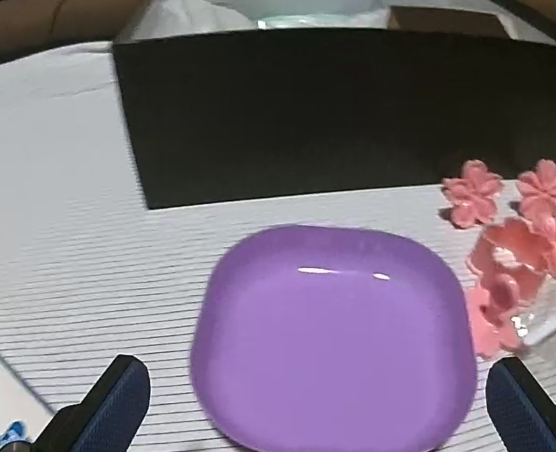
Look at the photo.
| dist the surface at (42, 328) to the surface at (394, 175) | 25 centimeters. |
| dist the surface at (493, 291) to the surface at (207, 397) | 15 centimeters. |
| dist the surface at (131, 338) to the surface at (80, 264) | 7 centimeters. |
| distance from camera to the surface at (394, 175) | 30 centimeters. |
| camera range to the surface at (207, 397) | 18 centimeters. |
| depth at the surface at (296, 58) | 23 centimeters. |
| depth offset the surface at (80, 264) relative to the surface at (493, 291) | 5 centimeters. |
| the surface at (42, 328) depth estimate | 22 centimeters. |
